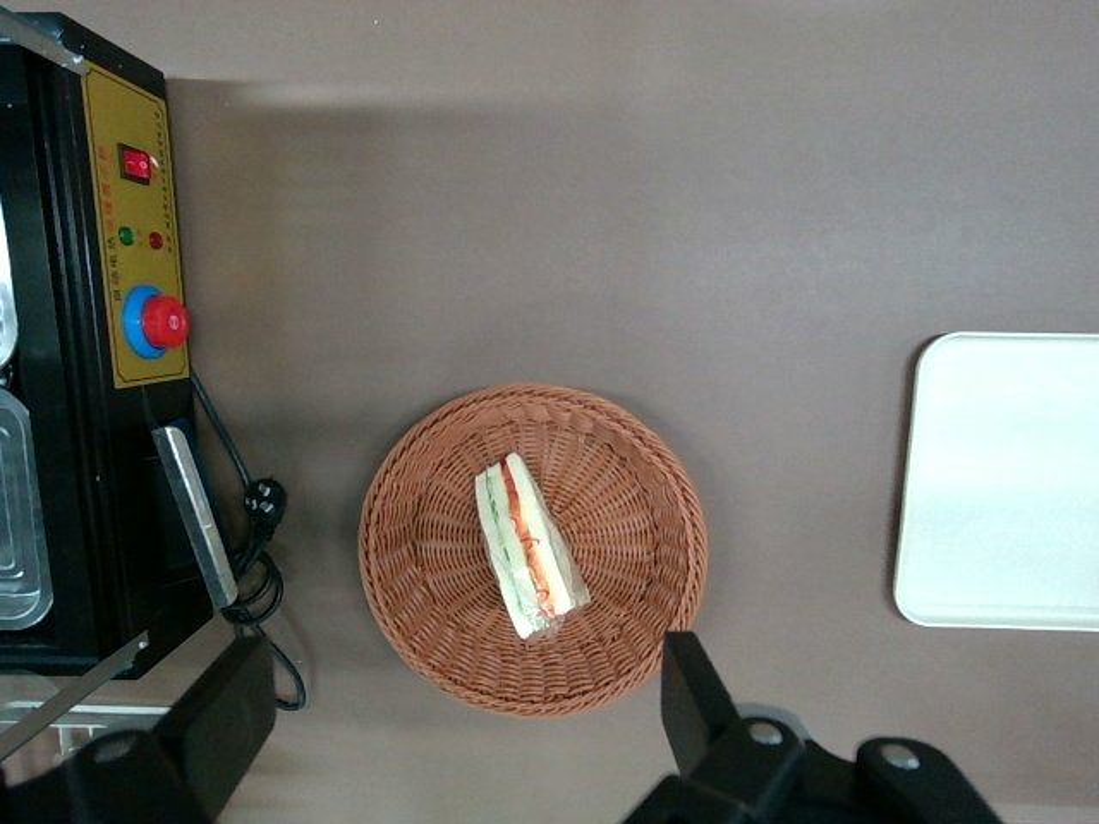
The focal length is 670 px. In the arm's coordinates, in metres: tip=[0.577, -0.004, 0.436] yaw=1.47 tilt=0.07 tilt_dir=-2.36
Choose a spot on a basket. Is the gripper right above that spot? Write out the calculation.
Basket: pixel (624, 505)
Going straight down, the gripper lands at: (564, 424)
Gap right in the picture ≈ 0.051 m
Gap up in the picture ≈ -0.074 m
Picture right, in the arm's axes = (cos(yaw), sin(yaw)) = (cos(1.47), sin(1.47)) = (0.101, 0.995)
Picture up, in the arm's axes = (-sin(yaw), cos(yaw)) = (-0.995, 0.101)
Move = gap right × picture right + gap up × picture up = 0.051 × (0.101, 0.995) + (-0.074) × (-0.995, 0.101) = (0.079, 0.043) m
New position = tip + move = (0.577, -0.004) + (0.079, 0.043) = (0.656, 0.039) m
Length of the move = √(0.079² + 0.043²) = 0.090 m
Lined up (within 0.02 m)? 0.090 ≥ 0.02, so no
